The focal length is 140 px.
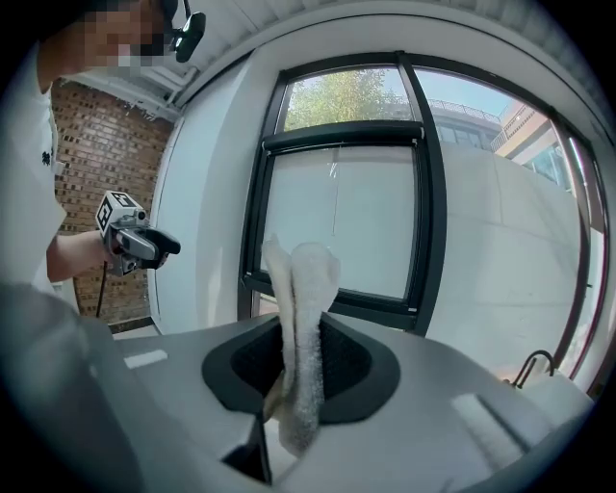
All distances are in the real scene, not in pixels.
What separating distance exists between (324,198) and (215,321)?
0.843 metres

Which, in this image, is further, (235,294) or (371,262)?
(235,294)

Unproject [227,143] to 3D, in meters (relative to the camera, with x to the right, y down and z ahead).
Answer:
(-0.410, -0.512, 0.603)

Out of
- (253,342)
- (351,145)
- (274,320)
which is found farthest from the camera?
(351,145)

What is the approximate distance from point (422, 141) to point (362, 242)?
1.710ft

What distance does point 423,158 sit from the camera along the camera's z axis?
0.450 metres

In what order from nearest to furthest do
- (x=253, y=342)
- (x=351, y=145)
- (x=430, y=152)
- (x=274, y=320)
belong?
(x=253, y=342) < (x=274, y=320) < (x=430, y=152) < (x=351, y=145)

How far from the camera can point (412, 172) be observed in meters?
0.489

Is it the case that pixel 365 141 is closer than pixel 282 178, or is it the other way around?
pixel 365 141

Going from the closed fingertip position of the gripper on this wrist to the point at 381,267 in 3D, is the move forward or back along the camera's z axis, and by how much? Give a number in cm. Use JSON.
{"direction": "forward", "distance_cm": 42.5}

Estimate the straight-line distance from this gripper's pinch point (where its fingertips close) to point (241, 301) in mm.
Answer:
819

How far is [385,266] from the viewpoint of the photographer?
0.525 metres

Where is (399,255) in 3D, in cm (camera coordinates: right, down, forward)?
(35.5, 4.5, 50.5)

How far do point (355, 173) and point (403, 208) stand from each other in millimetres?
255

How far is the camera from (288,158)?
755 mm

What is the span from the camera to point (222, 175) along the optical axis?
0.624m

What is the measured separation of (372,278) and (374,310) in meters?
0.125

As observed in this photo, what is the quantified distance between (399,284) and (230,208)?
85.4 cm

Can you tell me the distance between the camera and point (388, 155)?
0.531 m

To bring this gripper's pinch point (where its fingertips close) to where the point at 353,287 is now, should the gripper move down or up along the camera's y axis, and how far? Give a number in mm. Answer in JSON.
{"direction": "down", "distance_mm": 128}

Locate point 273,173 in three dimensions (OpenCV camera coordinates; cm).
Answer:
(-19.9, -41.0, 79.2)

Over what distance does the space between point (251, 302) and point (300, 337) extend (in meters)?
0.827

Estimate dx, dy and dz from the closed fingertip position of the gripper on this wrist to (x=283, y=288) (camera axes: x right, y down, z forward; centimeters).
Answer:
(-1.1, -2.0, -0.2)

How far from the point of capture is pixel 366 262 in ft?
1.837

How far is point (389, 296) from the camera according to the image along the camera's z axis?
50.6 centimetres

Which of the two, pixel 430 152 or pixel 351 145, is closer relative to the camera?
pixel 430 152

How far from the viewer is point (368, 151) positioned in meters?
0.569
